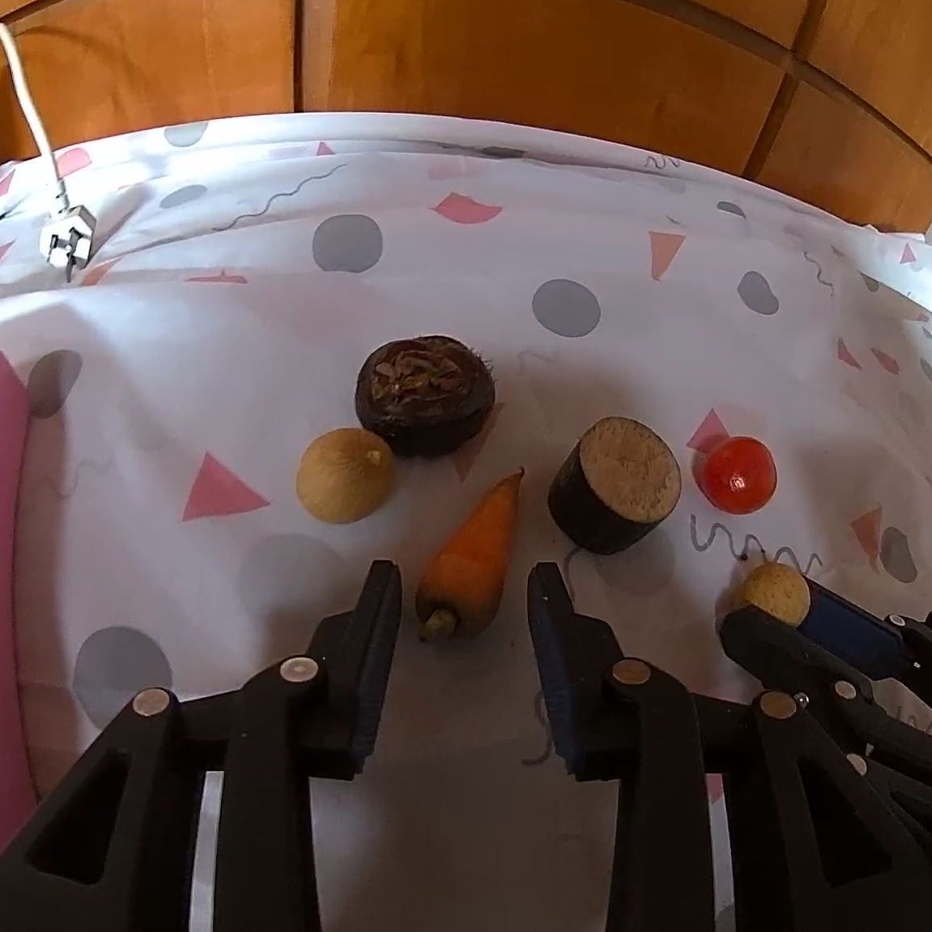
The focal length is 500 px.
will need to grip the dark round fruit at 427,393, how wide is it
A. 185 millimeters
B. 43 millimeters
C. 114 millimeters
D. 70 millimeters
B
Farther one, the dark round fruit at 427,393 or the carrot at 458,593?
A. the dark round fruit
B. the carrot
A
